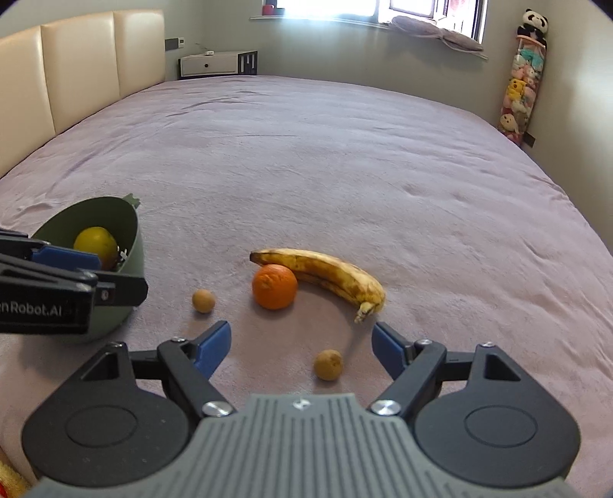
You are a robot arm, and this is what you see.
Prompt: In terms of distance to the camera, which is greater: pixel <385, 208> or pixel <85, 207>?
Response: Pixel <385, 208>, I'd say.

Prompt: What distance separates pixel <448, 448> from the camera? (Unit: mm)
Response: 42 millimetres, roughly.

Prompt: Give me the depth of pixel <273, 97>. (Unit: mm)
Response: Close to 974 millimetres.

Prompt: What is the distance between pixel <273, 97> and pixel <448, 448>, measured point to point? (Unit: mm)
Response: Best guess: 1149 millimetres.

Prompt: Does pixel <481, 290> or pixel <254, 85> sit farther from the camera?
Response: Pixel <254, 85> is further.

